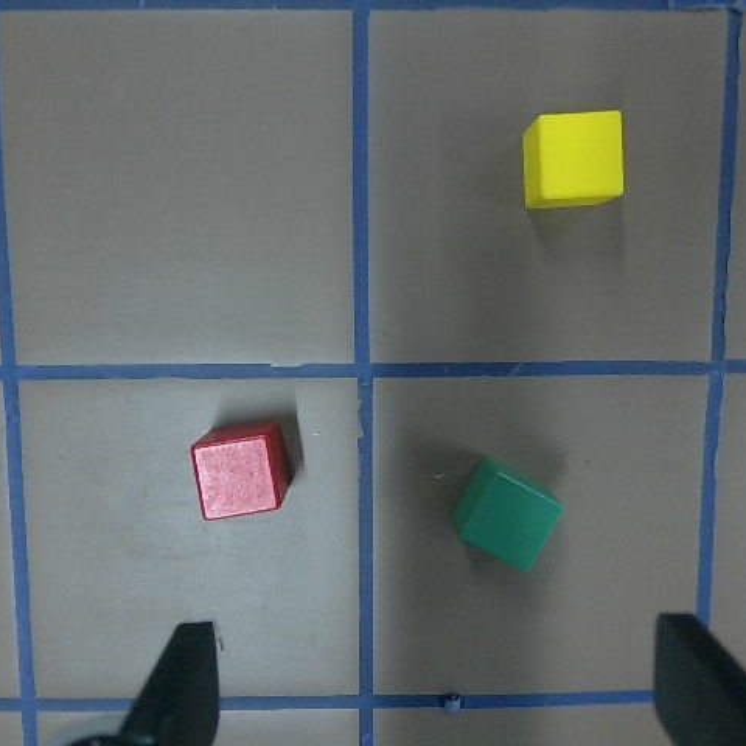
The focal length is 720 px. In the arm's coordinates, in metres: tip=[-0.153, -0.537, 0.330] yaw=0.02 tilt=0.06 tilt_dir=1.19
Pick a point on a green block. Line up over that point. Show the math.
Green block: at (505, 516)
Spot straight below the gripper: (385, 429)
Gap right in the picture ≈ 0.072 m
Gap up in the picture ≈ -0.049 m
Picture right, in the arm's axes = (cos(yaw), sin(yaw)) = (cos(0.02), sin(0.02)) = (1.000, 0.020)
Picture up, in the arm's axes = (-sin(yaw), cos(yaw)) = (-0.020, 1.000)
Move = gap right × picture right + gap up × picture up = 0.072 × (1.000, 0.020) + (-0.049) × (-0.020, 1.000) = (0.073, -0.048) m
New position = tip + move = (-0.153, -0.537) + (0.073, -0.048) = (-0.080, -0.585) m
Distance to move = √(0.073² + (-0.048)²) = 0.087 m
Lined up before the move (within 0.02 m)? 0.087 ≥ 0.02, so no
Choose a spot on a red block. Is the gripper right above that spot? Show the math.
Red block: at (240, 462)
Spot straight below the gripper: (385, 429)
Gap right in the picture ≈ -0.092 m
Gap up in the picture ≈ -0.012 m
Picture right, in the arm's axes = (cos(yaw), sin(yaw)) = (cos(0.02), sin(0.02)) = (1.000, 0.020)
Picture up, in the arm's axes = (-sin(yaw), cos(yaw)) = (-0.020, 1.000)
Move = gap right × picture right + gap up × picture up = -0.092 × (1.000, 0.020) + (-0.012) × (-0.020, 1.000) = (-0.092, -0.014) m
New position = tip + move = (-0.153, -0.537) + (-0.092, -0.014) = (-0.245, -0.551) m
Distance to move = √((-0.092)² + (-0.014)²) = 0.093 m
Lined up (within 0.02 m)? 0.093 ≥ 0.02, so no
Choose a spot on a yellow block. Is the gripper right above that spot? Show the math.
Yellow block: at (572, 151)
Spot straight below the gripper: (385, 429)
Gap right in the picture ≈ 0.112 m
Gap up in the picture ≈ 0.172 m
Picture right, in the arm's axes = (cos(yaw), sin(yaw)) = (cos(0.02), sin(0.02)) = (1.000, 0.020)
Picture up, in the arm's axes = (-sin(yaw), cos(yaw)) = (-0.020, 1.000)
Move = gap right × picture right + gap up × picture up = 0.112 × (1.000, 0.020) + 0.172 × (-0.020, 1.000) = (0.109, 0.174) m
New position = tip + move = (-0.153, -0.537) + (0.109, 0.174) = (-0.044, -0.363) m
Distance to move = √(0.109² + 0.174²) = 0.205 m
Lined up (within 0.02 m)? 0.205 ≥ 0.02, so no
